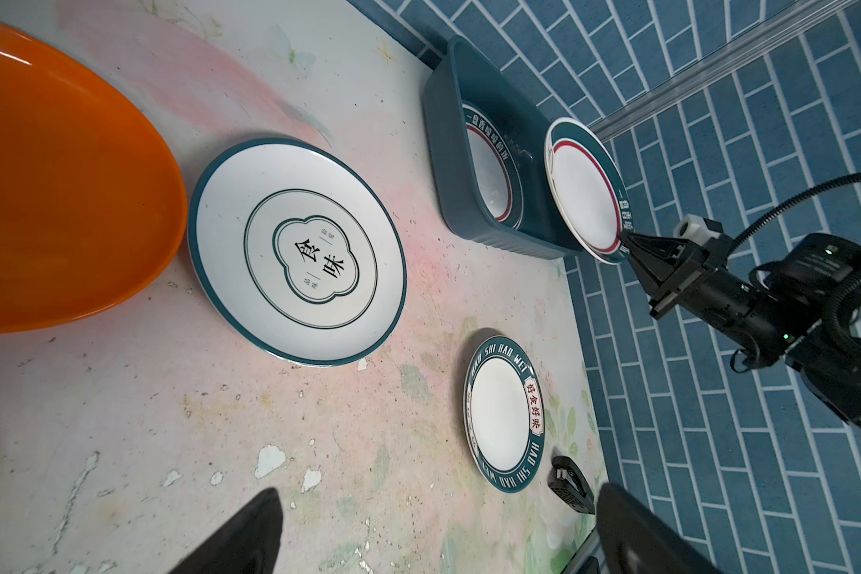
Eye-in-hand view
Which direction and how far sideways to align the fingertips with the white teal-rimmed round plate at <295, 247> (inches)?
Left 4.6 inches
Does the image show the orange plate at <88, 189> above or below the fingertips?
Above
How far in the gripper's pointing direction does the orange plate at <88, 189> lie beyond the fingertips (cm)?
13.8 centimeters
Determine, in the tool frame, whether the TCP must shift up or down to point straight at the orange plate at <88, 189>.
Up
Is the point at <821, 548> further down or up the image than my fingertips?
Down
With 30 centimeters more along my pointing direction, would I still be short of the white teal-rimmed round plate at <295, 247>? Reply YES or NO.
NO
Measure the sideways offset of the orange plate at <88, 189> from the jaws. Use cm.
Left 19.9 centimeters
